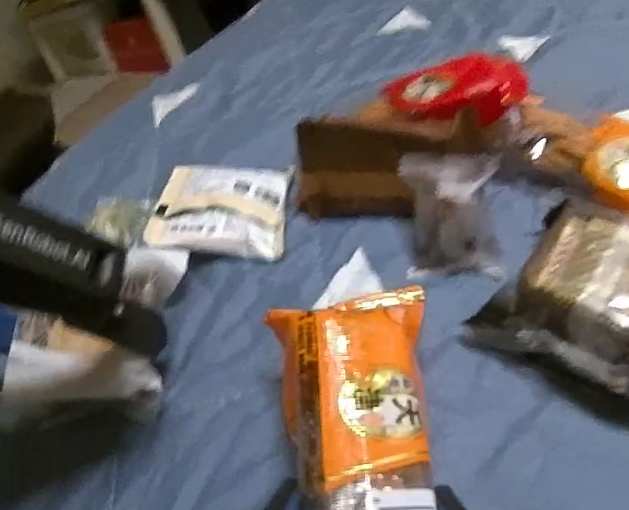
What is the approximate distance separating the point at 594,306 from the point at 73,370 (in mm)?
206

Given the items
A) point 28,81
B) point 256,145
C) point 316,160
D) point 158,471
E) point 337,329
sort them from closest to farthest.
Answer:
point 337,329, point 158,471, point 316,160, point 256,145, point 28,81

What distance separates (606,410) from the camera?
0.182 meters

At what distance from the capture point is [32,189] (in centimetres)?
40.5

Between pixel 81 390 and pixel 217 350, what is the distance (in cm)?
6.4

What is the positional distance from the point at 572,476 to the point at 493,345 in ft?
0.206

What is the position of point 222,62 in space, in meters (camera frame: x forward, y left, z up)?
(0.438, 0.076, 0.159)

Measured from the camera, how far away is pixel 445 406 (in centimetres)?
20.2

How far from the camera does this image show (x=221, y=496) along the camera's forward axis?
19.6cm

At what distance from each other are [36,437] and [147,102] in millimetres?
283

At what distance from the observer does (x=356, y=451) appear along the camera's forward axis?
0.441ft

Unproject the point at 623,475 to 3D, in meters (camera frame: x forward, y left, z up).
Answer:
(0.163, -0.107, -0.073)

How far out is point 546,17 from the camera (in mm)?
373

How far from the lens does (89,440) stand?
0.758ft

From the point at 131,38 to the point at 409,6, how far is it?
1.034m

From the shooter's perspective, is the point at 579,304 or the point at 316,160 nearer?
the point at 579,304

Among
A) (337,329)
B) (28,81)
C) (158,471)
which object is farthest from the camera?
(28,81)

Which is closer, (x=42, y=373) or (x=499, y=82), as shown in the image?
(x=42, y=373)

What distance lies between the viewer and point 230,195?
11.76 inches

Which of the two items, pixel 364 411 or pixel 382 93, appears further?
pixel 382 93

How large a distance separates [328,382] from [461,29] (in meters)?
0.329

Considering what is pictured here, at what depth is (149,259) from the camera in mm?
258

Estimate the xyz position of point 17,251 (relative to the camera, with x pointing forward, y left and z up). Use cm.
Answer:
(13.7, 7.9, 0.4)
